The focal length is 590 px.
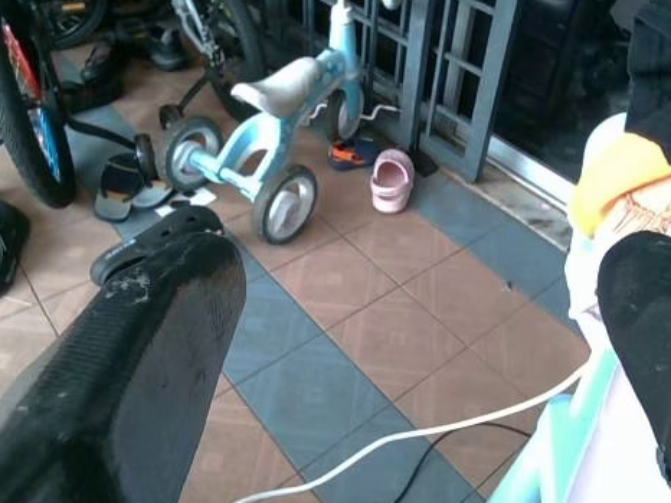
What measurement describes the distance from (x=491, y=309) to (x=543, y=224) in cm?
29.1

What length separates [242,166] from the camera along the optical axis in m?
1.300

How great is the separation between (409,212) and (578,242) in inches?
35.43

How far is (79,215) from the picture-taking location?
1.285 metres

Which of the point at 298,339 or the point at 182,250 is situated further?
the point at 298,339

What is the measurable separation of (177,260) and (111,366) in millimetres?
22

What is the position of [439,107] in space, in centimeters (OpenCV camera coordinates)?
(24.6, -33.9, 136.0)

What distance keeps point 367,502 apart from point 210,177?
730 millimetres

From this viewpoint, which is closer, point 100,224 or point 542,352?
point 542,352

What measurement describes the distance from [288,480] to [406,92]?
0.879m

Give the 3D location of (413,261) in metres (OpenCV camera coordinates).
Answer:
(0.165, 0.021, 1.221)

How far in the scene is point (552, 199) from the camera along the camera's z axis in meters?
1.323

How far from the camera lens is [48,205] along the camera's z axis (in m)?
1.194

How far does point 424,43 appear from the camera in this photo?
1.268 metres

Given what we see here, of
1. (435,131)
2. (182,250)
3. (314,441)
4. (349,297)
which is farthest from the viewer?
(435,131)

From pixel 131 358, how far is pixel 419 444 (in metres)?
0.945

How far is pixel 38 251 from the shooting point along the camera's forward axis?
3.983 ft

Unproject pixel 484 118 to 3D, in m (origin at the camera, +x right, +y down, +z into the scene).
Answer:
(0.326, -0.290, 1.256)

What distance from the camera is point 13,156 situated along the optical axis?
1068mm

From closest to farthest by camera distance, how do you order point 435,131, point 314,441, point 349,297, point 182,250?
point 182,250
point 314,441
point 349,297
point 435,131

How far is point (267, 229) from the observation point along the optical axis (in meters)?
1.182

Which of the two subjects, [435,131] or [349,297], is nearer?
[349,297]

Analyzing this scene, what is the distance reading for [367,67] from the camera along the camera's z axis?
4.730ft
